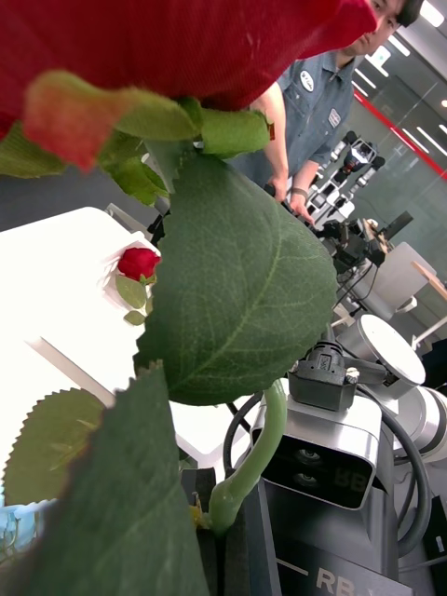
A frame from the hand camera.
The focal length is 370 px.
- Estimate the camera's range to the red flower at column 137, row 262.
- 670 mm
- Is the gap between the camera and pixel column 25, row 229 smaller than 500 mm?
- no
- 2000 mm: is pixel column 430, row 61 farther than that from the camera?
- yes
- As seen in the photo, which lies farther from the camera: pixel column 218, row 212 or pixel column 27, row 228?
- pixel column 27, row 228
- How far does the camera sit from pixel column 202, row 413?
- 657 mm
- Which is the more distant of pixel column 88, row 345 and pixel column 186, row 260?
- pixel column 88, row 345
